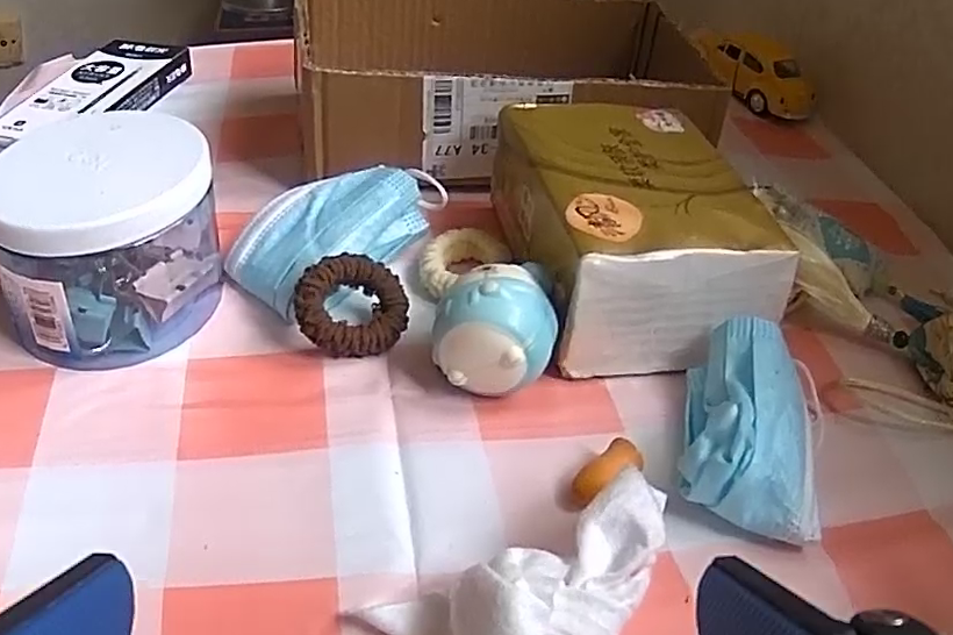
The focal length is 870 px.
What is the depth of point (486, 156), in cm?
43.5
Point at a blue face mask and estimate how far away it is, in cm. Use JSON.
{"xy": [746, 461], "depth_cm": 26.8}
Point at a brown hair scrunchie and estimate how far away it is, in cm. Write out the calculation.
Location: (345, 340)
Endpoints: (293, 305), (408, 305)
Span in the image = 408 − 293 = 115 px
True span ≈ 4.7 cm
Distance = focal length × true span ÷ span in the image = 870 × 4.7 ÷ 115 = 35.6 cm
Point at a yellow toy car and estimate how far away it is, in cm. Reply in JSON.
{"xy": [759, 68], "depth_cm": 55.2}
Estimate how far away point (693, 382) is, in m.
0.326
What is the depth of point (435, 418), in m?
0.324
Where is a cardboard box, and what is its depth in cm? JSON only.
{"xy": [449, 45], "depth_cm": 52.3}
